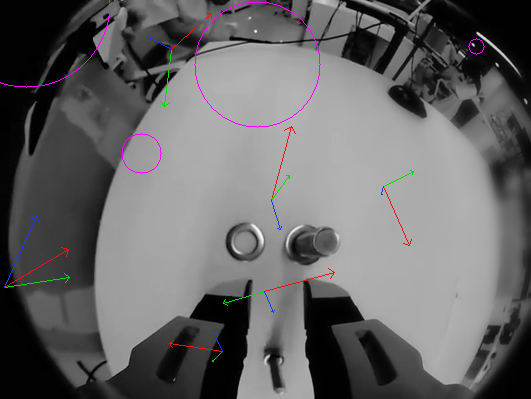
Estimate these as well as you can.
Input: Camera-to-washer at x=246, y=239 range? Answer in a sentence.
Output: The photo places the washer at x=246, y=239 at a depth of 6.2 inches.
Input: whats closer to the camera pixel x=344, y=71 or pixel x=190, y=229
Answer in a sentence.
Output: For pixel x=344, y=71 versus pixel x=190, y=229, closer to the camera is pixel x=190, y=229.
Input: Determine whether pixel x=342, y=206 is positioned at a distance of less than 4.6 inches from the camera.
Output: No
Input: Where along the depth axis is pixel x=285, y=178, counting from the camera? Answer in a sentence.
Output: Along the camera's viewing axis, pixel x=285, y=178 is 7.0 inches out.
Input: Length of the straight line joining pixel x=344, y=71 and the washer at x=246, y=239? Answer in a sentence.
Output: Measured point to point, pixel x=344, y=71 and the washer at x=246, y=239 are 13.9 inches apart.
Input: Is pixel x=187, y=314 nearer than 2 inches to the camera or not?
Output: No
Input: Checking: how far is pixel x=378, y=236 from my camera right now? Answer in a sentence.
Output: In camera coordinates, pixel x=378, y=236 has a depth of 6.6 inches.
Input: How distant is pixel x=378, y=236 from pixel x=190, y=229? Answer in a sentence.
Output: Measured point to point, pixel x=190, y=229 and pixel x=378, y=236 are 7.8 inches apart.
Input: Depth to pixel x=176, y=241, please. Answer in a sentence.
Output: Relative to the camera, pixel x=176, y=241 sits at a depth of 6.0 inches.
